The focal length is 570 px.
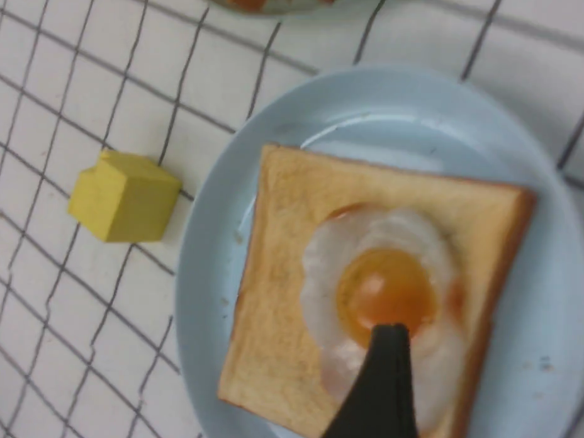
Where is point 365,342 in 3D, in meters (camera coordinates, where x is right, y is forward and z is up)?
(0.028, 0.218, -0.048)

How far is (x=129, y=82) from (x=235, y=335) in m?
0.161

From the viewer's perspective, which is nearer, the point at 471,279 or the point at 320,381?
the point at 471,279

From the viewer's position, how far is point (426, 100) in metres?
0.218

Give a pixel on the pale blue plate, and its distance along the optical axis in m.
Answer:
[211,275], 0.289 m

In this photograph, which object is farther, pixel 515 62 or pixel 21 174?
pixel 21 174

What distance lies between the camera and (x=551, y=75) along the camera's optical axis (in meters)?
0.196

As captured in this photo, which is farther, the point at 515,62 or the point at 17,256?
the point at 17,256

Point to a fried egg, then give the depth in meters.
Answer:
(381, 282), 0.211 meters

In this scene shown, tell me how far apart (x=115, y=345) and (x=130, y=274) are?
0.042 m

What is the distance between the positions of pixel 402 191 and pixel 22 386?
0.301m

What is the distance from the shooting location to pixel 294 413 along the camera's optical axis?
0.799 ft

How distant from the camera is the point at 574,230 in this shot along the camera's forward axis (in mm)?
177

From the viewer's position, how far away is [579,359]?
0.180m

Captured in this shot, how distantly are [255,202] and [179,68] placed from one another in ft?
0.319

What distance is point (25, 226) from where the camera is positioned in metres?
0.391

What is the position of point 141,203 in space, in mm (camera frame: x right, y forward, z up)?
(-76, 300, 8)

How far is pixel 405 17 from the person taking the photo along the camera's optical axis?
229 mm

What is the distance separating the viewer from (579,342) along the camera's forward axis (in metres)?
0.180
